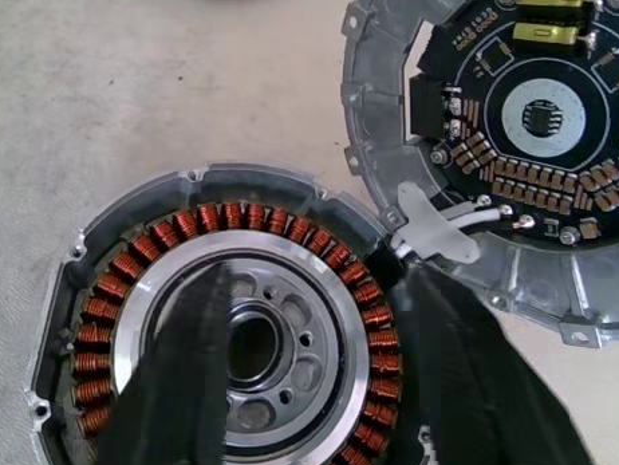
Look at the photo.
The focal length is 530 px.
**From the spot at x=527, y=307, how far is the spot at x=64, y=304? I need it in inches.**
A straight line from the spot at x=527, y=307 to the spot at x=64, y=304 would be 3.6 in long.

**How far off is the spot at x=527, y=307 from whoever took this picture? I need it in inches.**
From where the picture was taken, the spot at x=527, y=307 is about 4.1 in away.

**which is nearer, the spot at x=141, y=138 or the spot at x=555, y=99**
The spot at x=141, y=138 and the spot at x=555, y=99 differ in depth, and the closer of them is the spot at x=555, y=99.

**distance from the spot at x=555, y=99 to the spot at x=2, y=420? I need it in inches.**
In the real scene, the spot at x=555, y=99 and the spot at x=2, y=420 are separated by 4.8 in, point to point.

